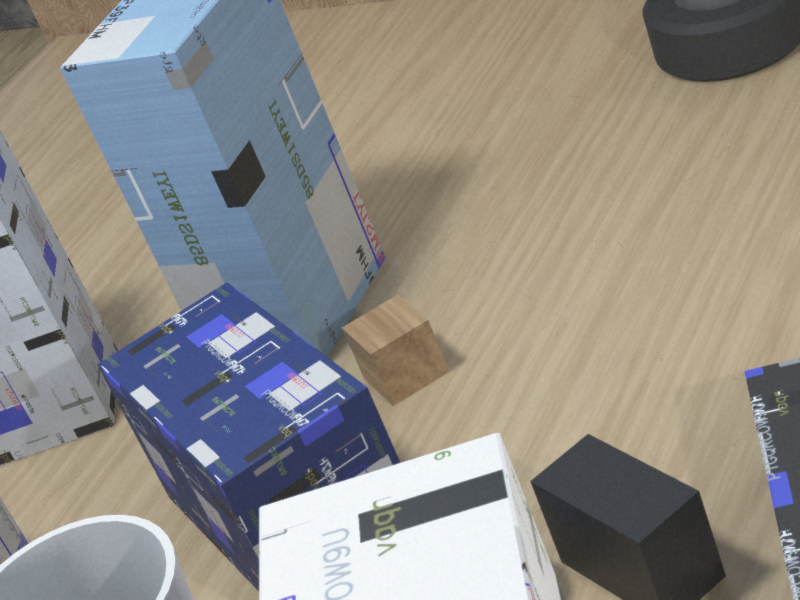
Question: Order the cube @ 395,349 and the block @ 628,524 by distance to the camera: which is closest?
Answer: the block

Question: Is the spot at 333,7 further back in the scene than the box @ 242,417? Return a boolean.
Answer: true

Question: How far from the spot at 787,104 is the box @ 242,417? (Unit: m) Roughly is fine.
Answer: 0.36 meters

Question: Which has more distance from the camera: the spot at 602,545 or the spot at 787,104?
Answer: the spot at 787,104

